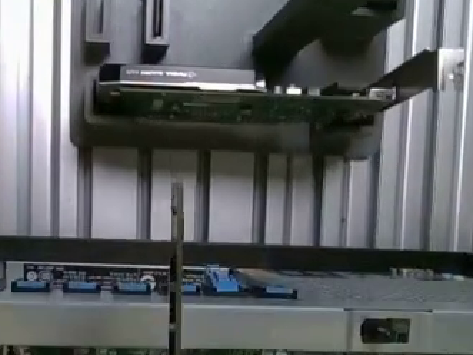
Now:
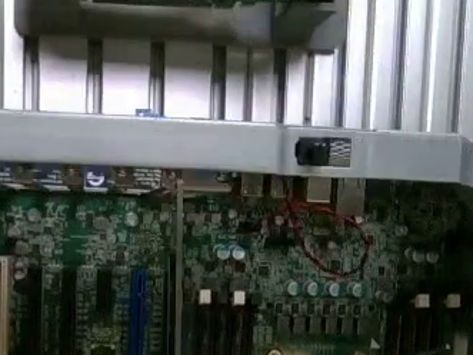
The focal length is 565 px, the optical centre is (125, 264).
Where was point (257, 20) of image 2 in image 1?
[299, 135]
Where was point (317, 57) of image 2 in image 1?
[353, 163]
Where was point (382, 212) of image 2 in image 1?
hidden
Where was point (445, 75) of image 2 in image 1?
[472, 177]
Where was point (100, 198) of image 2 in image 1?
hidden
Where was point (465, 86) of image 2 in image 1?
out of view
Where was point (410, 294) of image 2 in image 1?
out of view
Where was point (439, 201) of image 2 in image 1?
hidden
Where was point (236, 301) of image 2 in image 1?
out of view
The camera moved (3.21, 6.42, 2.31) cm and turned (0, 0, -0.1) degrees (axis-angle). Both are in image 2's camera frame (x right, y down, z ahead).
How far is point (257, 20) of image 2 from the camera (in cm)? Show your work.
Match in image 1: (299, 135)
Lens distortion: small
Without the rotation = (299, 135) rotated by (0, 0, 0.1) degrees = (299, 135)
Shift in y = 135 - 20 = 115 px
Pixels from centre = 135 - 264 = -129 px
Depth = (focal length * move down - pixels from centre * move ahead) / shift = (565 * 6.42 - (-129) * 2.31) / 115 = (3627.3 - (-297.99)) / 115 = 3925.29 / 115 = 34.1 cm
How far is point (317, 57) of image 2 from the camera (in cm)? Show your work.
Match in image 1: (353, 163)
Lens distortion: small
Without the rotation = (353, 163) rotated by (0, 0, 0.1) degrees = (353, 163)
Shift in y = 163 - 57 = 106 px
Pixels from centre = 163 - 264 = -101 px
Depth = (focal length * move down - pixels from centre * move ahead) / shift = (565 * 6.42 - (-101) * 2.31) / 106 = (3627.3 - (-233.31)) / 106 = 3860.61 / 106 = 36.4 cm
